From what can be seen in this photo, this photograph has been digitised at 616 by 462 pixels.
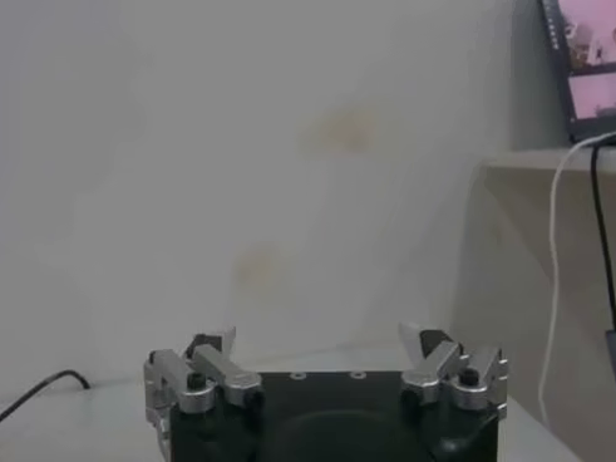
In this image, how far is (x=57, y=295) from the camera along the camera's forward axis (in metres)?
0.55

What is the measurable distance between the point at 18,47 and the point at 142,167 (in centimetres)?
20.3

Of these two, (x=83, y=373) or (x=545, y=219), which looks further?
(x=545, y=219)

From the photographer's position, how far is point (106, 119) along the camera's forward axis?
52.4 centimetres

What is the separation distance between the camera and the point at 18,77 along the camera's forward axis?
0.51 metres

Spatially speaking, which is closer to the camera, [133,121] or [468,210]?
[133,121]

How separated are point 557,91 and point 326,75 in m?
0.30

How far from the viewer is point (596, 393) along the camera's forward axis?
683mm

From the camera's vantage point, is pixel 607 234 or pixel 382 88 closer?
pixel 382 88

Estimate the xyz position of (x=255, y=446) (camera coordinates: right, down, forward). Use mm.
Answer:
(-17, 68, 129)

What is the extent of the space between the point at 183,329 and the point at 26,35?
0.42 meters

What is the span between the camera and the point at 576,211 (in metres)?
0.64

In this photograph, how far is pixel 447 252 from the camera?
0.63m

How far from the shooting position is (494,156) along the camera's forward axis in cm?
59.9

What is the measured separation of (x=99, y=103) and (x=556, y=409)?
843 millimetres

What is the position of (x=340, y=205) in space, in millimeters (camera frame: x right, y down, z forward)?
(46, -36, 589)

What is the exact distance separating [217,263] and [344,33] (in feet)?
1.16

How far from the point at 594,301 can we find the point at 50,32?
0.87 meters

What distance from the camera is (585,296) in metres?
0.66

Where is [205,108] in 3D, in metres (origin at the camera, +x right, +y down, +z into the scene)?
(-0.135, -0.159, 0.540)

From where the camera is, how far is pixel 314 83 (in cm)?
55.6
